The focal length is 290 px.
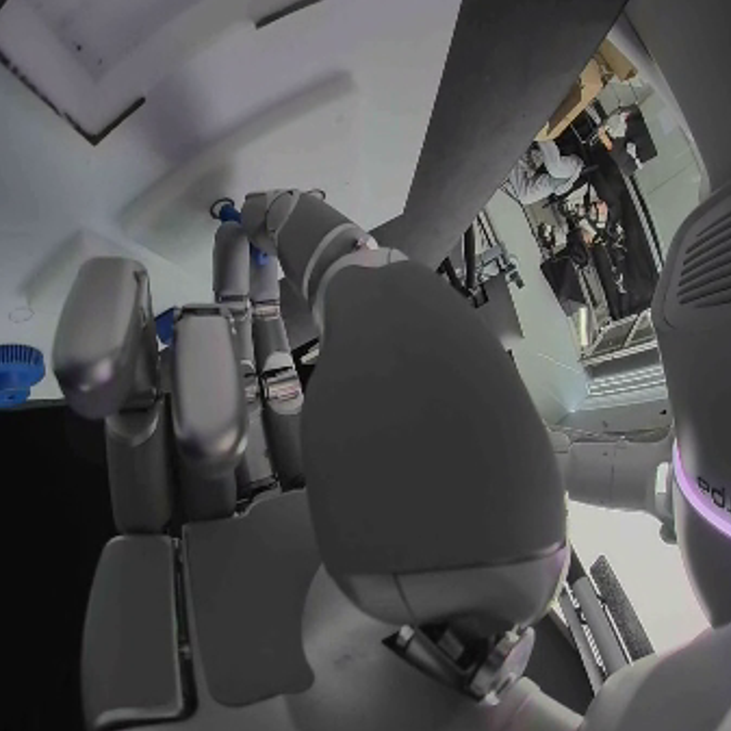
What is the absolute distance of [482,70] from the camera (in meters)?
0.13

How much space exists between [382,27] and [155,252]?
139mm

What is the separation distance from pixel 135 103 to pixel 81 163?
4.3cm

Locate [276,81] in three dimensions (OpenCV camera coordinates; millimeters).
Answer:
(-30, -80, 80)

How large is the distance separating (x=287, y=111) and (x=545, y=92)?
226mm

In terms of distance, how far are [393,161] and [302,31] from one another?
0.12 meters

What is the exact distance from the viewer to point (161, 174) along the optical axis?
0.286ft

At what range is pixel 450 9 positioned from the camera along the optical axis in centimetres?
8.0

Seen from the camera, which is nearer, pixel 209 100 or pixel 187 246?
pixel 209 100

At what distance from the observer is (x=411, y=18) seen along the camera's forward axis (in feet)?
0.26

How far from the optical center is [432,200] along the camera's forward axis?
295mm

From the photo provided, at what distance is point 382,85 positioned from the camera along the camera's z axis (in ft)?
0.35

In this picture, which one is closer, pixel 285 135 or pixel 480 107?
pixel 285 135

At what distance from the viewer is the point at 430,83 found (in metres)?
0.12

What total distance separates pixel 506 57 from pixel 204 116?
6.89 inches

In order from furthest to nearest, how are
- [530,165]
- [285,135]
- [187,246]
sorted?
[530,165] > [187,246] > [285,135]

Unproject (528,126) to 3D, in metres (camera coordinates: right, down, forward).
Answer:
(0.165, -0.177, 0.222)

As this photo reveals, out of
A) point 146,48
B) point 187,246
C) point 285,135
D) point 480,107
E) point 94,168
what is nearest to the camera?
point 146,48

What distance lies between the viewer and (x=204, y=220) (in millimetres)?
125

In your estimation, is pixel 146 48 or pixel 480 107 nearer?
pixel 146 48

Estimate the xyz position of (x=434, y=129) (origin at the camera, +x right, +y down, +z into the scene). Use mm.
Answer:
(52, -130, 175)

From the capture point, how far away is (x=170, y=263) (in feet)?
0.46

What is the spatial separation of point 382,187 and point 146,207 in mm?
160
